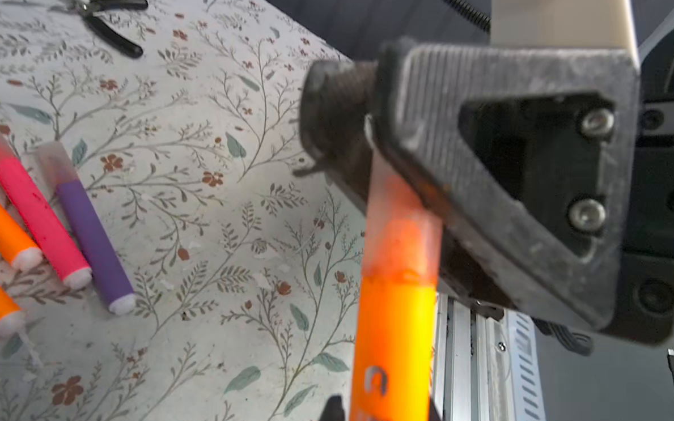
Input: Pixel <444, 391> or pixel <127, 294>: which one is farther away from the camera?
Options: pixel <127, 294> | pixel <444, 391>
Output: pixel <444, 391>
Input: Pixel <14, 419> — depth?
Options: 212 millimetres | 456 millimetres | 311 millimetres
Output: 212 millimetres
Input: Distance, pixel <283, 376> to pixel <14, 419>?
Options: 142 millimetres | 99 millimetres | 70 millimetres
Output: 142 millimetres
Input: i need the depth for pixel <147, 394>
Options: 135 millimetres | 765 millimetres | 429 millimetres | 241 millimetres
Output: 241 millimetres
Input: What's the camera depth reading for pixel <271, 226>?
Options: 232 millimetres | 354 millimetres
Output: 354 millimetres
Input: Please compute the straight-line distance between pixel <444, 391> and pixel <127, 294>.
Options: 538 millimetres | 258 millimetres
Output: 258 millimetres
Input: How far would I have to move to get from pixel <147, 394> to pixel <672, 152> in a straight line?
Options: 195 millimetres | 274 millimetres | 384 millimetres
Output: 274 millimetres
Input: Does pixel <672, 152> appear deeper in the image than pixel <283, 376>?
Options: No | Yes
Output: No
